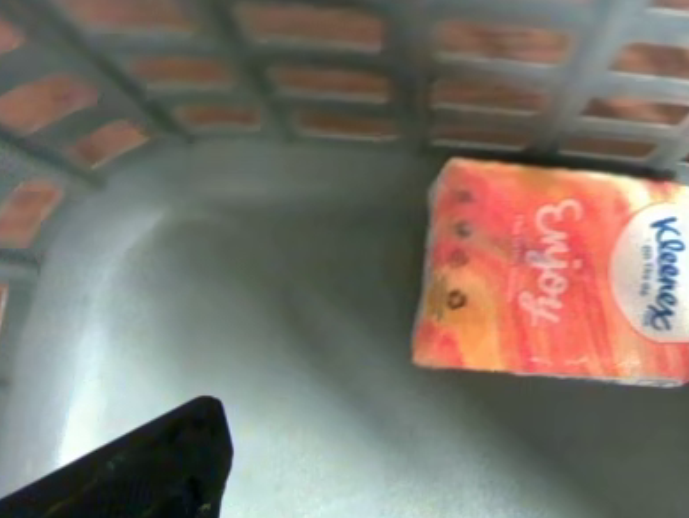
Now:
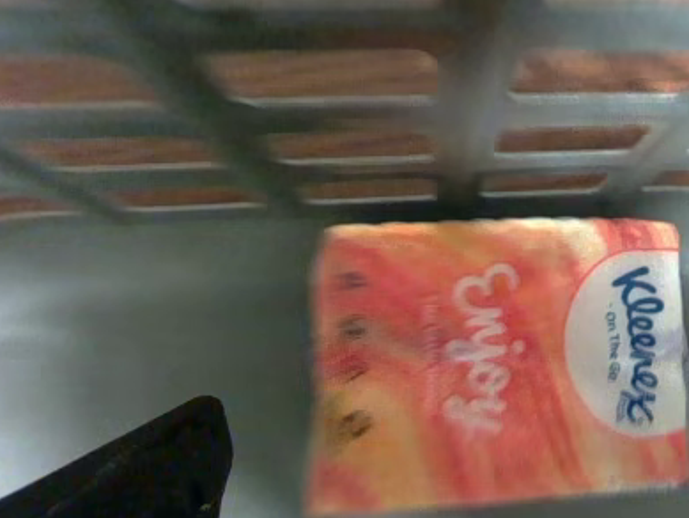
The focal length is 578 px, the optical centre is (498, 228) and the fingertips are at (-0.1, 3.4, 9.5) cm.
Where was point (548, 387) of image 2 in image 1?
[595, 295]
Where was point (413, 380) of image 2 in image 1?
[500, 274]
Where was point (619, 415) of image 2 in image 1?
[645, 322]
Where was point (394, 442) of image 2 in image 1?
[481, 317]
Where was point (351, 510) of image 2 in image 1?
[444, 361]
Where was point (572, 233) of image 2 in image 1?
[625, 185]
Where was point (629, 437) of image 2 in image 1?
[651, 340]
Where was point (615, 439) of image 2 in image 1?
[640, 339]
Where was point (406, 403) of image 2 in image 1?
[493, 290]
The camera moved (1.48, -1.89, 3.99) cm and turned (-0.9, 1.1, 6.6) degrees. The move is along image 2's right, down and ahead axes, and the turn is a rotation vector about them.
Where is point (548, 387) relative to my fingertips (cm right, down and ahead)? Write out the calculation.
Same point in image 1: (595, 295)
Lens distortion: small
Without the rotation = (595, 295) rotated by (0.9, -1.1, -6.6) degrees = (590, 275)
Shift in y = 275 − 387 = -112 px
Pixels from centre = 275 − 228 = 47 px
Depth = (focal length × move down − pixels from centre × move ahead) / shift = (578 × (-1.89) − 47 × 3.99) / (-112) = (-1092.42 − 187.53) / (-112) = -1279.95 / (-112) = 11.4 cm
Right of the camera = (x − centre x) × depth / focal length = (548 − 498) × 11.4 / 578 = 1.0 cm
Down from the camera = (y − centre y) × depth / focal length = (387 − 228) × 11.4 / 578 = 3.1 cm
From the fingertips = (right, down, depth) − fingertips = (1.0, 3.1, 11.4) − (-0.1, 3.4, 9.5) = (1.1, -0.3, 1.9) cm
Between the fingers? no
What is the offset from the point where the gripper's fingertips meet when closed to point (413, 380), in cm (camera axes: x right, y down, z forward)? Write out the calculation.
Same point in image 1: (500, 274)
Lens distortion: small
Without the rotation = (500, 274) rotated by (0.9, -1.1, -6.6) degrees = (494, 265)
Shift in y = 265 − 380 = -115 px
Pixels from centre = 265 − 228 = 37 px
Depth = (focal length × move down − pixels from centre × move ahead) / shift = (578 × (-1.89) − 37 × 3.99) / (-115) = (-1092.42 − 147.63) / (-115) = -1240.05 / (-115) = 10.8 cm
Right of the camera = (x − centre x) × depth / focal length = (413 − 498) × 10.8 / 578 = -1.6 cm
Down from the camera = (y − centre y) × depth / focal length = (380 − 228) × 10.8 / 578 = 2.8 cm
From the fingertips = (right, down, depth) − fingertips = (-1.6, 2.8, 10.8) − (-0.1, 3.4, 9.5) = (-1.5, -0.6, 1.3) cm
Between the fingers? maybe
